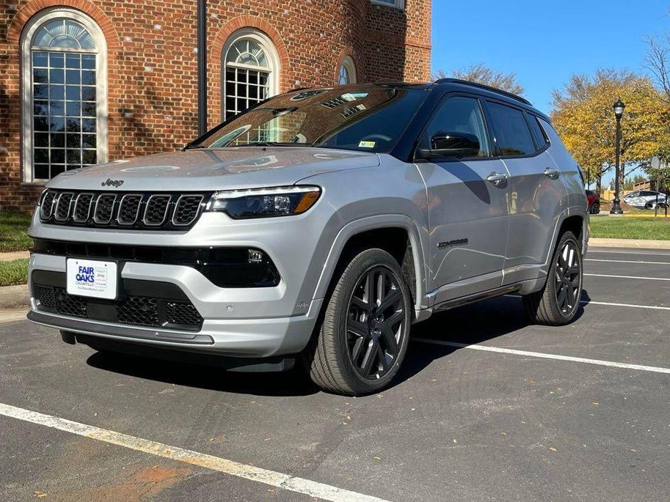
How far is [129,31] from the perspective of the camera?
14.9 m

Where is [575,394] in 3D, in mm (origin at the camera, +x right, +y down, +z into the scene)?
(1452, 868, 4550)

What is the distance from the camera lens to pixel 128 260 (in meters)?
3.86

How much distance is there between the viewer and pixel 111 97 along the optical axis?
15.0m

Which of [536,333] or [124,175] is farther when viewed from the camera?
[536,333]

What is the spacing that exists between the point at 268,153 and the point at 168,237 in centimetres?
105

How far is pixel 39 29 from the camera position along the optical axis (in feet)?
47.7

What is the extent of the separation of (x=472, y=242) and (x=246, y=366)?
199cm

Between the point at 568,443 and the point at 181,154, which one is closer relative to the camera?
the point at 568,443

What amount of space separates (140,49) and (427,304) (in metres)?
12.0

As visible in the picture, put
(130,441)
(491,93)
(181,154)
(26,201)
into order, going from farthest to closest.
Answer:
(26,201) → (491,93) → (181,154) → (130,441)

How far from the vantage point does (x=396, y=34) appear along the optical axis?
72.4ft

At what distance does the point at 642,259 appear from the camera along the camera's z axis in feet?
44.8

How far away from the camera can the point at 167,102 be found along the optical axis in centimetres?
1536

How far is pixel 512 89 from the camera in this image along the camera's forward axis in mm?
63069

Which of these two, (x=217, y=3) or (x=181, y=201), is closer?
(x=181, y=201)

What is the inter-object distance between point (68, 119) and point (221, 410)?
12301 millimetres

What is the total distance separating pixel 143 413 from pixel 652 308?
18.7 feet

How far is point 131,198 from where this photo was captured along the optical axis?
394 cm

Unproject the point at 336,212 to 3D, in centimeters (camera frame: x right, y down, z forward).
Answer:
(1, -20, 397)

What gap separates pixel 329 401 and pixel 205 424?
78 cm

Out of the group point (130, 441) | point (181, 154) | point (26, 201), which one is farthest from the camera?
point (26, 201)

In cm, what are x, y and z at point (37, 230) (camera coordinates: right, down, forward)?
(-171, -12, 433)
